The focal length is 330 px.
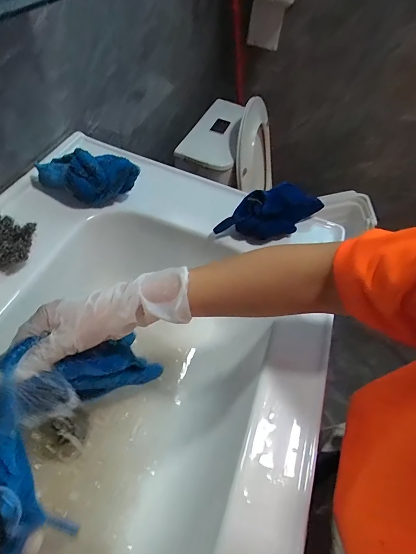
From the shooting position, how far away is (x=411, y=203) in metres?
1.265

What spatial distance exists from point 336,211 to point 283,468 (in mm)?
1021

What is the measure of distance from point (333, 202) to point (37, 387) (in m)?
1.115

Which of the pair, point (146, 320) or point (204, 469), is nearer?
point (146, 320)

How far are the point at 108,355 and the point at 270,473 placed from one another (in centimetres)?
20.5

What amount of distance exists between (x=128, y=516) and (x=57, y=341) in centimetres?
23.7

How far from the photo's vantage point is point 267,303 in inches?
13.00

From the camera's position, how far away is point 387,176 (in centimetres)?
149.4

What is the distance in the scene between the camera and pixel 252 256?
320mm

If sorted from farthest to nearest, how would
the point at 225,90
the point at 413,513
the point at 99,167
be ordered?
the point at 225,90
the point at 99,167
the point at 413,513

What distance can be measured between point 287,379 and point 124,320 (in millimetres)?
192

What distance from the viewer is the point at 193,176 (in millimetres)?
548

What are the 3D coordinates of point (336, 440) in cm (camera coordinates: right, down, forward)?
(20.2, 25.7, 51.9)

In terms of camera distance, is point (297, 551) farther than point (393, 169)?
No

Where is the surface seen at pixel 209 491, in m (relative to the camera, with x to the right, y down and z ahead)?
(0.002, 0.257, 0.393)

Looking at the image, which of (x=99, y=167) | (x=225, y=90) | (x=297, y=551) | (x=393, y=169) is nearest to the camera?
(x=297, y=551)

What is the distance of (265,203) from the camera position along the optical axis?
0.474 metres

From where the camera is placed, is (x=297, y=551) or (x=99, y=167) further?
(x=99, y=167)

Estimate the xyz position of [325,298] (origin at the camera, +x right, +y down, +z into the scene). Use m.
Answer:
(0.114, 0.021, 0.319)

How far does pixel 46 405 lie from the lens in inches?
11.55

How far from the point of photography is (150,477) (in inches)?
15.99

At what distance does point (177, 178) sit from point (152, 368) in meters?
0.312

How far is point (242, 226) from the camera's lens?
0.475 meters
